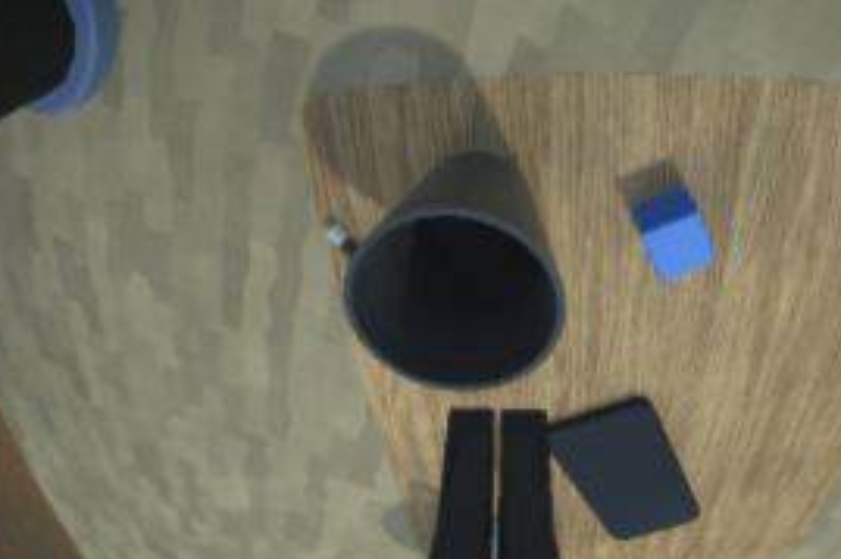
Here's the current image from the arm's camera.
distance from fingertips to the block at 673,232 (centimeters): 14.4
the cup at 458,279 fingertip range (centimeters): 14.1
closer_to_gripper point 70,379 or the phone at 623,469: phone at 623,469
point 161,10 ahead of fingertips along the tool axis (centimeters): 16.4
